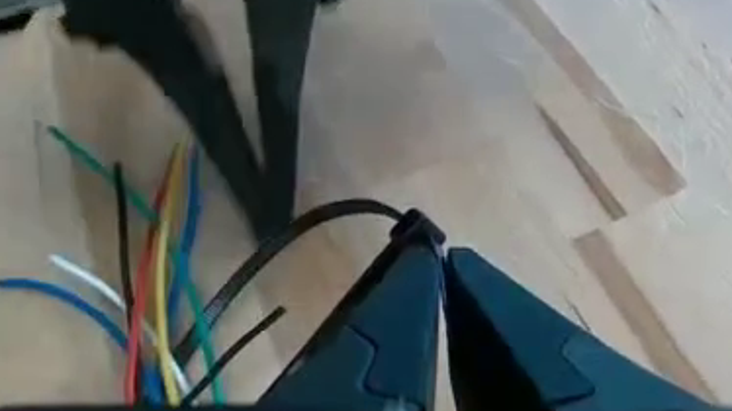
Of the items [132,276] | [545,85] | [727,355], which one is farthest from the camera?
[545,85]

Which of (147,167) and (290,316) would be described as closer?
(290,316)

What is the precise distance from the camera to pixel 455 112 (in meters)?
0.21

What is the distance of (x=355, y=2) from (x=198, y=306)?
130 mm

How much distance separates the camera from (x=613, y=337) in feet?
0.56

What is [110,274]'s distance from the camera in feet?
0.64

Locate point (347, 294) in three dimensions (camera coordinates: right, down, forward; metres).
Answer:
(-0.005, 0.025, 0.179)

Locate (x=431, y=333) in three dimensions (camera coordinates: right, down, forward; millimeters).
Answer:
(8, 15, 75)

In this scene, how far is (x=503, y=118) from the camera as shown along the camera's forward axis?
21.0 centimetres

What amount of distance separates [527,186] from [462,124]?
31mm

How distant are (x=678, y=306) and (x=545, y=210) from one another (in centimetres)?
4.5

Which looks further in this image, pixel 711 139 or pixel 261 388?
pixel 711 139

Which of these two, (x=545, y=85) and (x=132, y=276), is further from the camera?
(x=545, y=85)

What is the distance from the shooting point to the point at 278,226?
7.52 inches

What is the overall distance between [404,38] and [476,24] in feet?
0.09

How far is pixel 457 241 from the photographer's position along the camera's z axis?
190 mm

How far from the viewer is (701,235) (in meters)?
0.18

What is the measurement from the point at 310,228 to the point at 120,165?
0.234ft

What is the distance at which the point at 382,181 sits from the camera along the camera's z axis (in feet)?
0.67

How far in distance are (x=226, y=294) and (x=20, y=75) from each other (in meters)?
0.13

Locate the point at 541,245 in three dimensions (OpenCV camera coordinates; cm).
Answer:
(5.2, 1.2, 18.7)

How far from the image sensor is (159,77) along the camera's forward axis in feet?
0.56

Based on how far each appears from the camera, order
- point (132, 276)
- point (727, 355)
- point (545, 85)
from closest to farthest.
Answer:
point (727, 355)
point (132, 276)
point (545, 85)
